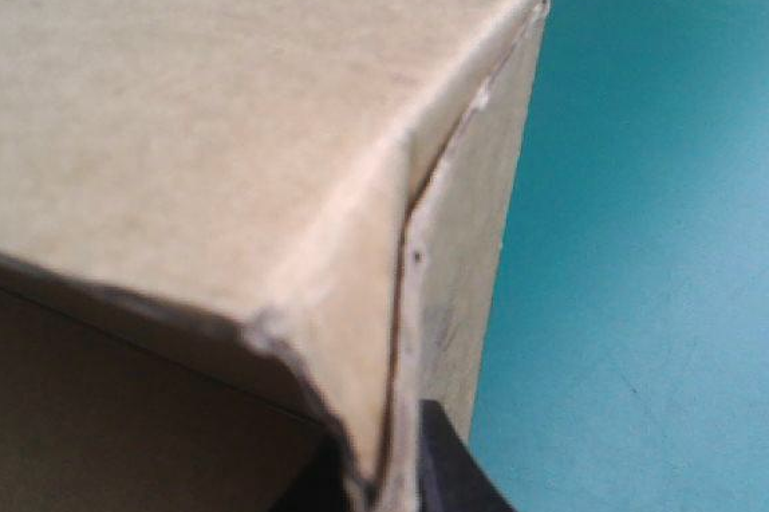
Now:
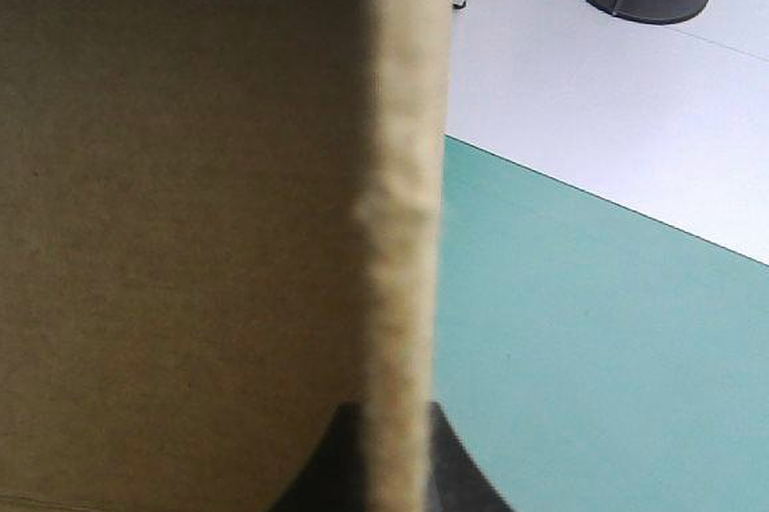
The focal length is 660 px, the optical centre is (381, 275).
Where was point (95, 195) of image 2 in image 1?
out of view
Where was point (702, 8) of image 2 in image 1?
out of view
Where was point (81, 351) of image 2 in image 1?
out of view
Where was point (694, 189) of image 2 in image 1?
out of view
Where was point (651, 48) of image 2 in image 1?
out of view
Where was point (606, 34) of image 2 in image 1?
out of view
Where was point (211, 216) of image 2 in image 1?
out of view
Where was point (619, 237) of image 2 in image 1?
out of view
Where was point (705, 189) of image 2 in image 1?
out of view
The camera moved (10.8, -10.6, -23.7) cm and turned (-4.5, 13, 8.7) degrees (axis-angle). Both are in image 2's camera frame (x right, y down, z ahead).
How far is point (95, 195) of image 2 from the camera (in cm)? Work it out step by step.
Same point in image 1: out of view, so can't triangulate
Depth by eye ~ 15.4 cm
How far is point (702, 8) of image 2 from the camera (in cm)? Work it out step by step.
Same point in image 1: out of view, so can't triangulate
Depth by eye ~ 85.1 cm
